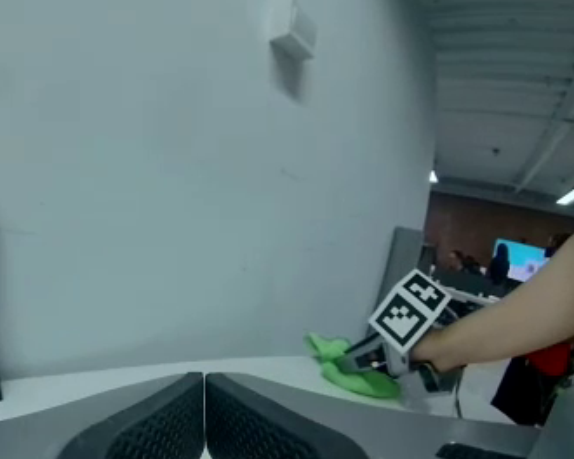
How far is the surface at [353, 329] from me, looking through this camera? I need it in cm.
108.3
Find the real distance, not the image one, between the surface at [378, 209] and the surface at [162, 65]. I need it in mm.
879
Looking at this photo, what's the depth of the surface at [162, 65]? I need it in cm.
27.8
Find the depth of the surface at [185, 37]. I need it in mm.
296
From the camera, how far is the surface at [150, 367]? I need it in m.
0.297
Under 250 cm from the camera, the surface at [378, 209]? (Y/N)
Y
